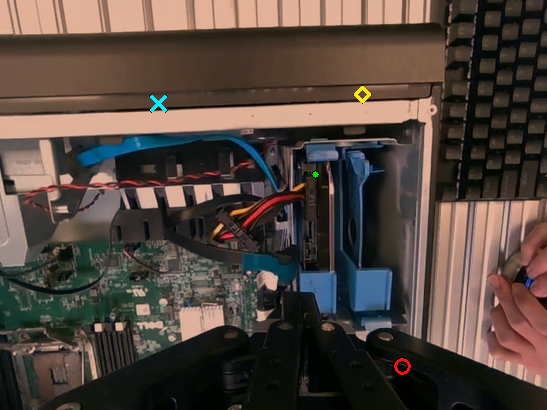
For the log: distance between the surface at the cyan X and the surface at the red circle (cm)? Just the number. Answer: 14.9
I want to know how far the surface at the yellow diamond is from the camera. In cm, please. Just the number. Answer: 16.5
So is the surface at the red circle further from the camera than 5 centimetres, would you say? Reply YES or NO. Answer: YES
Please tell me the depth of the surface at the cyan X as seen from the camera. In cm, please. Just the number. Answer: 16.2
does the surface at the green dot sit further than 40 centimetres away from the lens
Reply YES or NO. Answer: NO
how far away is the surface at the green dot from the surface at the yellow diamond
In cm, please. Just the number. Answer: 4.9
